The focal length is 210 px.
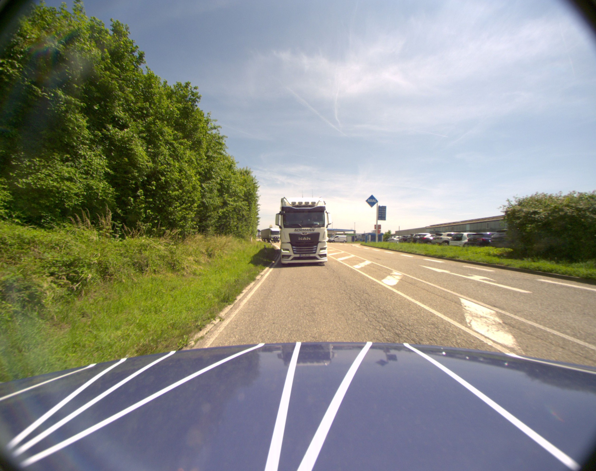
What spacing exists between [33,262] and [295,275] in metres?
7.19

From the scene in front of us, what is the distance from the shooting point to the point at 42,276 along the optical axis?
3.94 metres

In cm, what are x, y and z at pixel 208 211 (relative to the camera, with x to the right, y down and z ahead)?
(-582, -172, 1345)

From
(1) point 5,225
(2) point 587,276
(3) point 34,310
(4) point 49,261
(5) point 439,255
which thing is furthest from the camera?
(5) point 439,255

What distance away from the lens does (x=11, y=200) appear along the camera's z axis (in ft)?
15.6

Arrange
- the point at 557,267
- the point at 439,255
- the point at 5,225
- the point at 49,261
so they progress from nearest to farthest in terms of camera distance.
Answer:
the point at 49,261, the point at 5,225, the point at 557,267, the point at 439,255

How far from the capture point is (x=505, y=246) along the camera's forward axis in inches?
471

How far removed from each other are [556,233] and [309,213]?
1094 cm

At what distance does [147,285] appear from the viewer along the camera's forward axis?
5.79 m

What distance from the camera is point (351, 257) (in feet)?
51.3

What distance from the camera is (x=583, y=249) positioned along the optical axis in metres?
8.19

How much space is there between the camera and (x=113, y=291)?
196 inches

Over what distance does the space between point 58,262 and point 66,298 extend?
83cm

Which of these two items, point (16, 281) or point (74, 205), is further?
point (74, 205)

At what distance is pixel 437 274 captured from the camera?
8.82m

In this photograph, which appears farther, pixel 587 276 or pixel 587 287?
pixel 587 276

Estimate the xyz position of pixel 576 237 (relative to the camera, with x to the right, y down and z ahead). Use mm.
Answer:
(11053, -10, 8343)

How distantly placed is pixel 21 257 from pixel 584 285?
14.0 metres

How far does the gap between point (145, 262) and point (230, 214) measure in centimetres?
1168

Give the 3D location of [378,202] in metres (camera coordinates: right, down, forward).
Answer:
(12.56, -5.61, 33.29)

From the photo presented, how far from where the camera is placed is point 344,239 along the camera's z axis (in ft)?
173

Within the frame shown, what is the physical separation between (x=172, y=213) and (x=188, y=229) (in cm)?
274

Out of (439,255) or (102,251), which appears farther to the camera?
(439,255)
